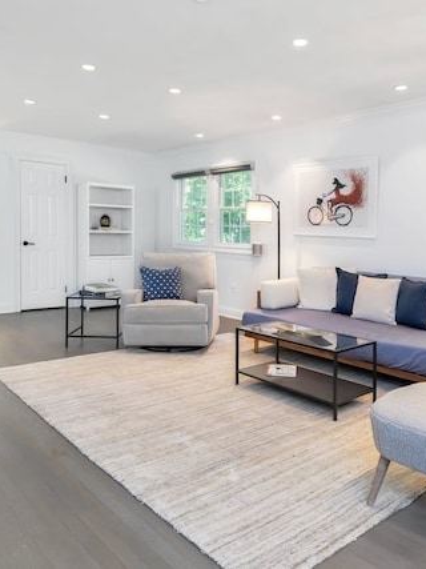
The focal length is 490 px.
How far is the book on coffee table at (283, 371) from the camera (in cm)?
370.9
